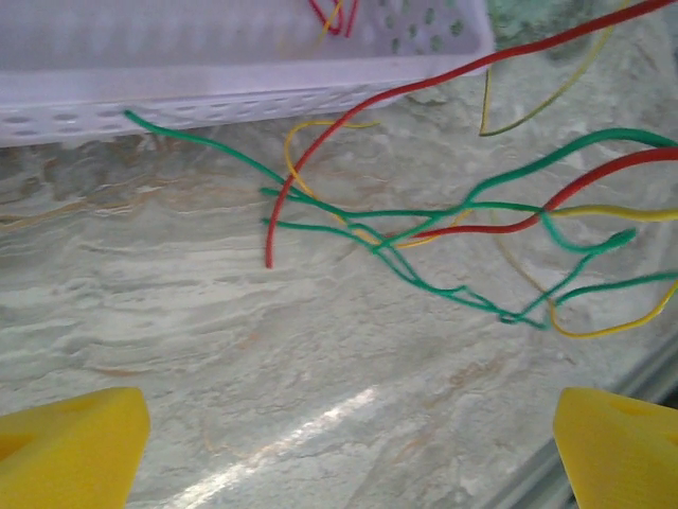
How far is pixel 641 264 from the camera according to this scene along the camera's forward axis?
1.301ft

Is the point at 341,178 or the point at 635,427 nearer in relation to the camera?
the point at 635,427

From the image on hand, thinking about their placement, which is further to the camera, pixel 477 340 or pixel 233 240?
pixel 477 340

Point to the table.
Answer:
(212, 350)

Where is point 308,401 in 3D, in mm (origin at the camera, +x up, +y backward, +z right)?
(-81, -231, -20)

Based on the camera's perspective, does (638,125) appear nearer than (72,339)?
No

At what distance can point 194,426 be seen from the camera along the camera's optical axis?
20.3 cm

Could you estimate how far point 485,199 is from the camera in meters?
0.309

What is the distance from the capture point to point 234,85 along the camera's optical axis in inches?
5.54

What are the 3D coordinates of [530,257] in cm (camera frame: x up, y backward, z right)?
(-0.2, -32.4, 14.6)

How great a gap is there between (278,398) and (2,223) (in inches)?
5.90

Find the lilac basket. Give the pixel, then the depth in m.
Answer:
(159, 95), 0.130 m

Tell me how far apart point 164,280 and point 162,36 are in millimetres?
122

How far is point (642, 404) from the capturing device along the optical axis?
8.0 centimetres

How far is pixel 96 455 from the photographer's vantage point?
0.077 metres

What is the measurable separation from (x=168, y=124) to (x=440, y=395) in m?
0.226

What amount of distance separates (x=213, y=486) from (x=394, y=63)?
216 mm

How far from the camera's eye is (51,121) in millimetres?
152

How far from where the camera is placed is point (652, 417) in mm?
74
